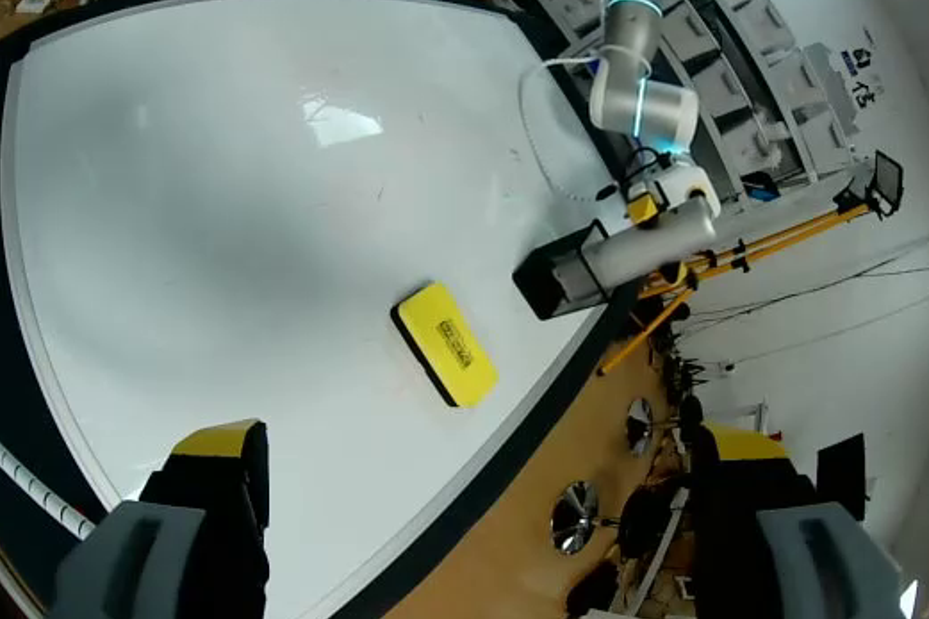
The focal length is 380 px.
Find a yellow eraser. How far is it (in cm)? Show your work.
Location: (428, 320)
Edges: (414, 295), (480, 399)
Size in the image = sqrt((480 - 414)**2 + (399 - 295)**2) = 123 px
Actual size ~ 10.9 cm
Depth = focal length * actual size / size in the image = 380 * 10.9 / 123 = 33.7 cm
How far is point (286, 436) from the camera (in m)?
0.224
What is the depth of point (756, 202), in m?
1.608
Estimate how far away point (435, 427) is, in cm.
30.9
